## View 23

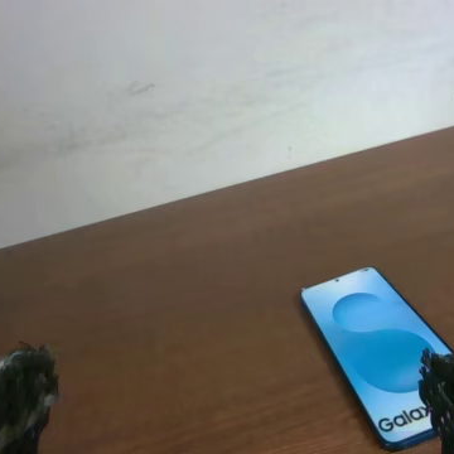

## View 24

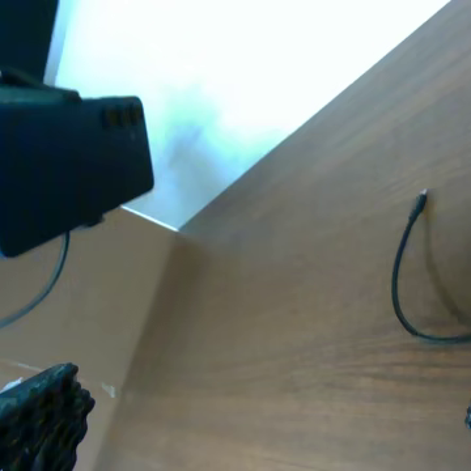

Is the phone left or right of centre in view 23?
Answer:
Right.
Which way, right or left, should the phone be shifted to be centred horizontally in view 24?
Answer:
Right.
